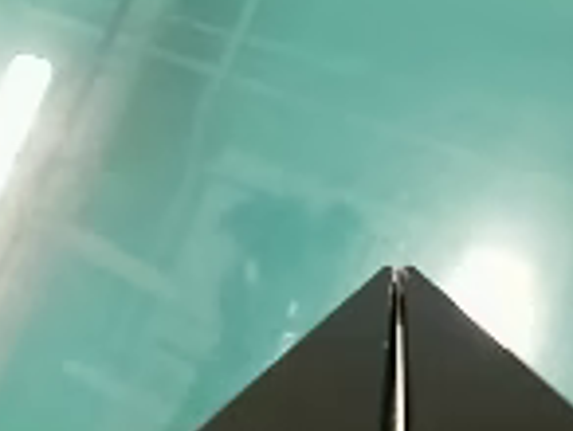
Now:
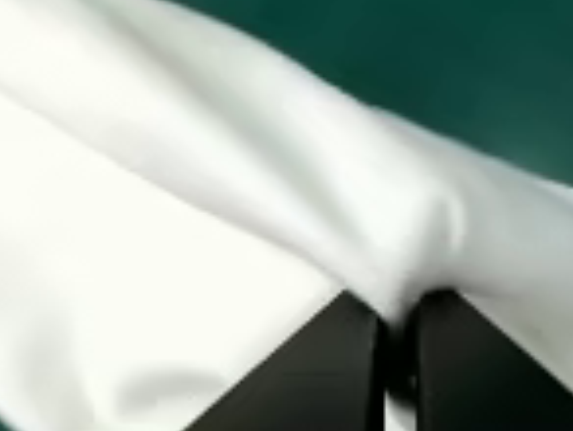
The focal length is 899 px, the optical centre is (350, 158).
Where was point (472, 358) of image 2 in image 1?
on the gripper
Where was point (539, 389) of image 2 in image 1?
on the gripper
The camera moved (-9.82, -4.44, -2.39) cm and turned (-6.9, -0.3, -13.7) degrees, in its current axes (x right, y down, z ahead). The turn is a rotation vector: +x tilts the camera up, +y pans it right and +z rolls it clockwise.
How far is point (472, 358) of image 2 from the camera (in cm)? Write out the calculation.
In image 1: it moves with the camera, so can't triangulate
Depth by eye ≈ 12.9 cm
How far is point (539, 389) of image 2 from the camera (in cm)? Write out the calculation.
In image 1: it moves with the camera, so can't triangulate
Depth by eye ≈ 11.8 cm
